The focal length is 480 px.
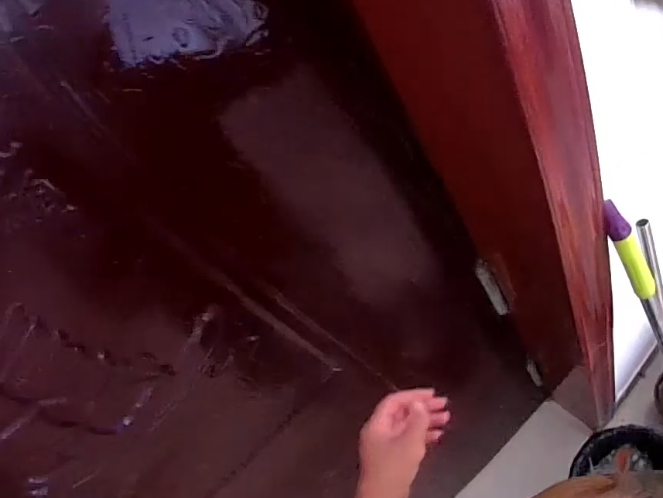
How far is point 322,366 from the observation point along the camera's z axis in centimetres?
64.5

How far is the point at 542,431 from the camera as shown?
4.308 feet

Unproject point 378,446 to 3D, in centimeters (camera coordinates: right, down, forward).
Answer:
(3.7, 18.8, 42.7)

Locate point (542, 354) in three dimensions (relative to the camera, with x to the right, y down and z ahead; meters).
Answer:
(0.505, 0.271, 1.072)

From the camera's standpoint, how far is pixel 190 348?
509 mm

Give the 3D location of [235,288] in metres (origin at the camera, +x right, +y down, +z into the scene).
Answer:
(-0.106, 0.044, 0.517)

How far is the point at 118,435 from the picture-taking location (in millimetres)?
503

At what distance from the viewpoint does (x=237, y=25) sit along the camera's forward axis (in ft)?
1.207

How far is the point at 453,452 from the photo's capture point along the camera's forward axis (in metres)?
1.172

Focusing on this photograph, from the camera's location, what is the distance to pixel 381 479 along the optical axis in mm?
405

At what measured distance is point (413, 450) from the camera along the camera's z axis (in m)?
0.421

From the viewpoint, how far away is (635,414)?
44.50 inches
